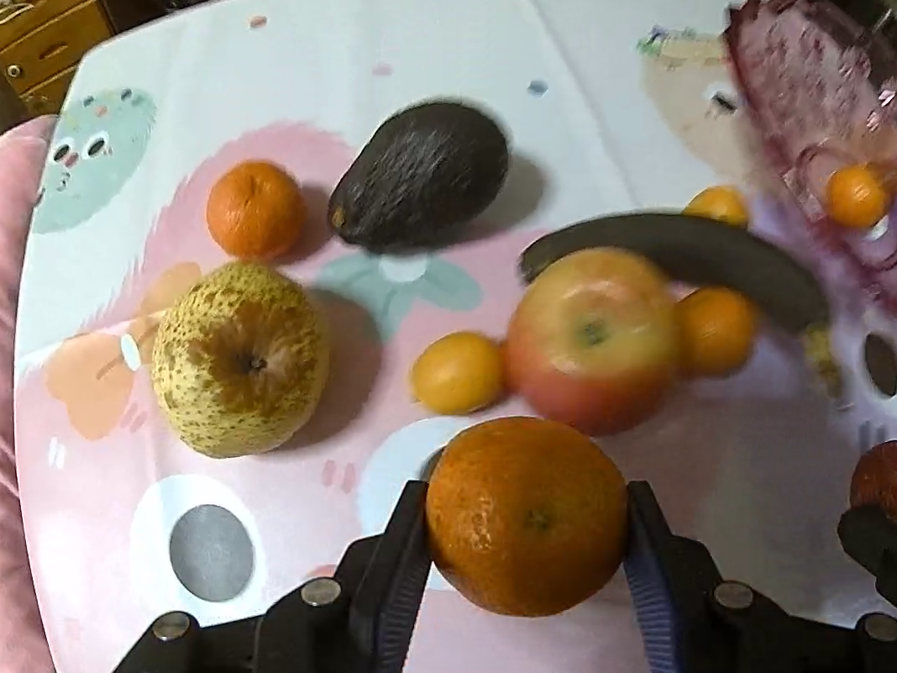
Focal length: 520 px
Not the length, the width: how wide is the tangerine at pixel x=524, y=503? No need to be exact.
0.04 m
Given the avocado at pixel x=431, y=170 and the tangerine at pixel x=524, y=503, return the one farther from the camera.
the avocado
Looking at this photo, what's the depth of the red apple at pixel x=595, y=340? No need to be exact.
0.17 m
